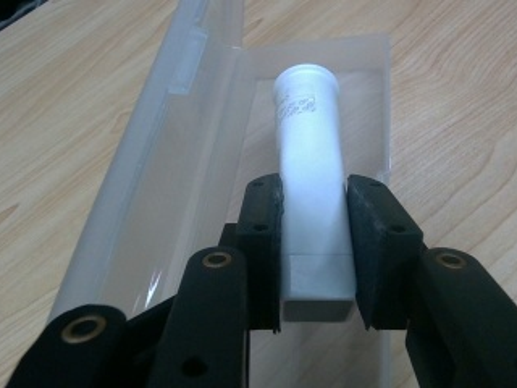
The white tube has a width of 0.018 m.
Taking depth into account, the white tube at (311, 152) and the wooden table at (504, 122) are 0.093 m apart.
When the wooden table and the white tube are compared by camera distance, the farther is the wooden table.
